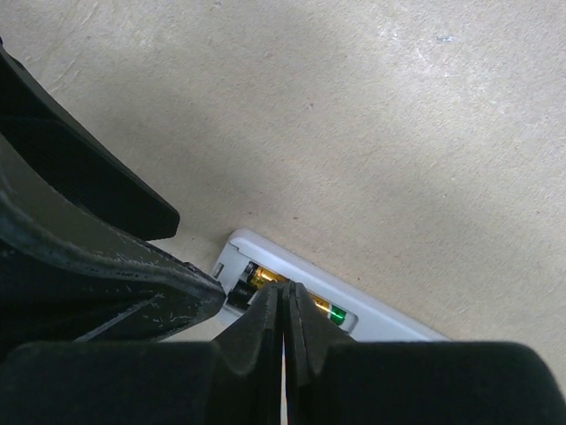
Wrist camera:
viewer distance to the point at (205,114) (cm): 16.2
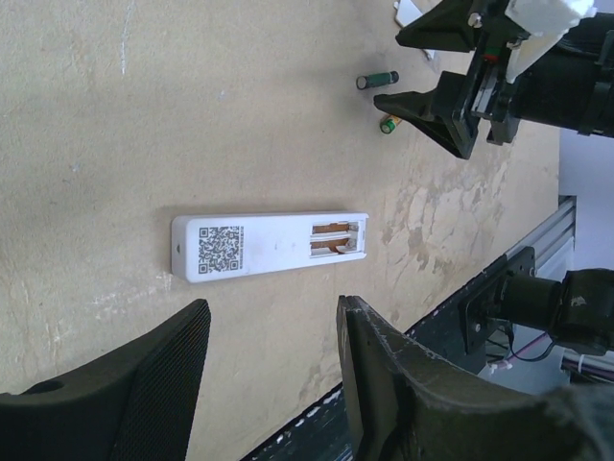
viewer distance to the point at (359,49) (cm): 31.6
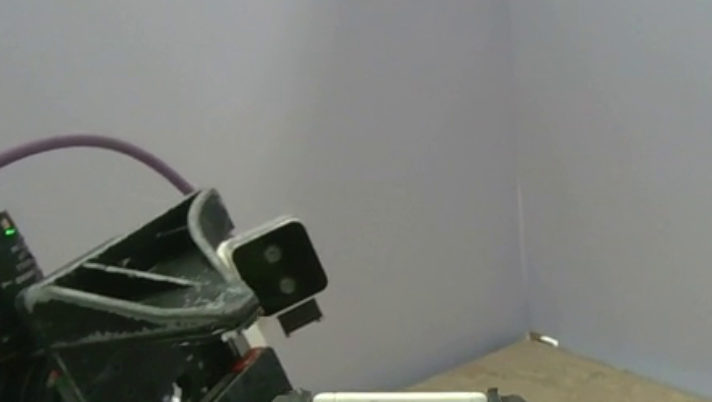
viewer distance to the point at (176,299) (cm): 22.8
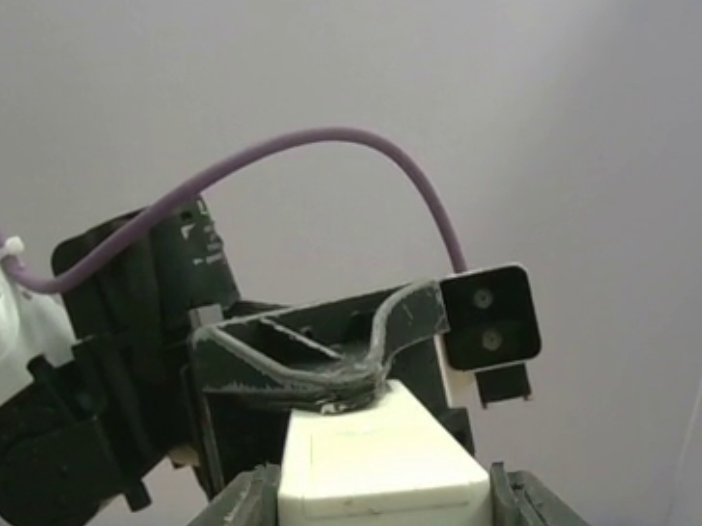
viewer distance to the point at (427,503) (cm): 11.4
